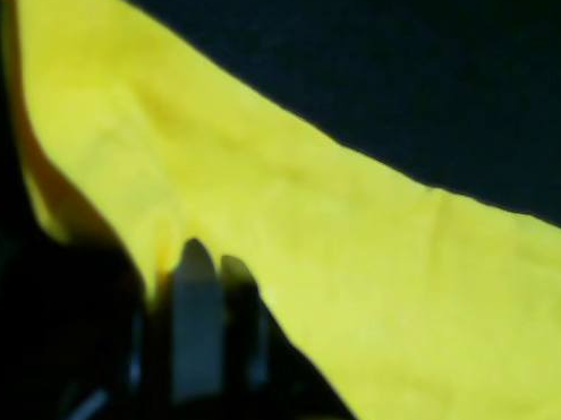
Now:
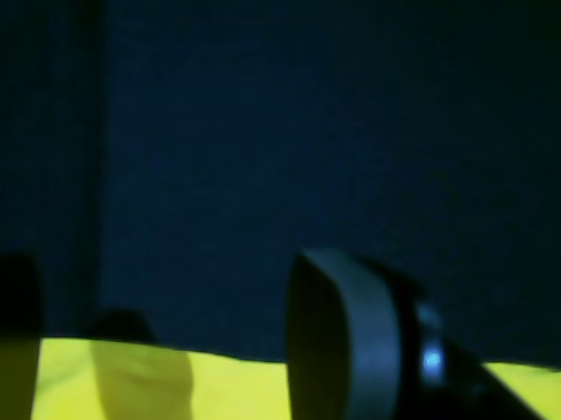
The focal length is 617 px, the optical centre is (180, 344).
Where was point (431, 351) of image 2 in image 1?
on the gripper
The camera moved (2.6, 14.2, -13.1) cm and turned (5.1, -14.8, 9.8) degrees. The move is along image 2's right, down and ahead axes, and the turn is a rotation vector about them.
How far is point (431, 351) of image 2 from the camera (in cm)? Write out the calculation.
Same point in image 1: it moves with the camera, so can't triangulate
Depth ≈ 7.6 cm
